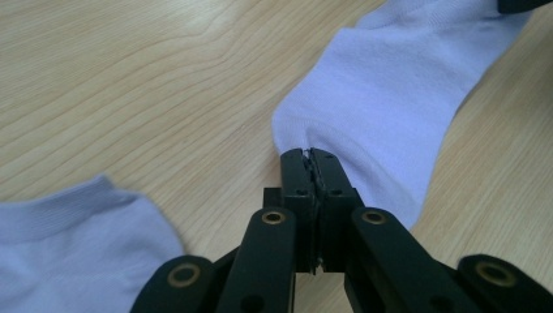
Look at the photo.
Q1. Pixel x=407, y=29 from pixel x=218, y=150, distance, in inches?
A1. 5.3

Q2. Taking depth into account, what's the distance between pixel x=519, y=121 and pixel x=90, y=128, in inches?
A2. 9.9

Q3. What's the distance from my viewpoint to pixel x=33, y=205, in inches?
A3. 4.6

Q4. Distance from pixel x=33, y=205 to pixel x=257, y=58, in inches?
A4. 5.4

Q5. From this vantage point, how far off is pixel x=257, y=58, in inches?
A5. 7.1

